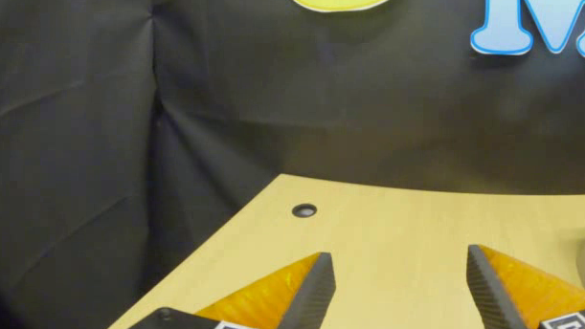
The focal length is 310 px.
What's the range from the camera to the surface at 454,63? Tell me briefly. 54.1 centimeters or so.
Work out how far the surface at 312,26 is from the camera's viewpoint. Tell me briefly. The depth is 63.8 centimeters.
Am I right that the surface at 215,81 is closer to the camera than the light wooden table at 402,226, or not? no
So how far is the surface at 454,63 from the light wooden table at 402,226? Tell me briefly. 41.8 centimeters or so.
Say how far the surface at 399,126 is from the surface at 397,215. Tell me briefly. My estimate is 23.4 centimeters.
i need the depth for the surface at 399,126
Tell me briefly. Somewhere near 66.1 centimeters.
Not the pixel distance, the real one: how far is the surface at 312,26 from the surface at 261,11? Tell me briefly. Looks like 15.0 centimeters.
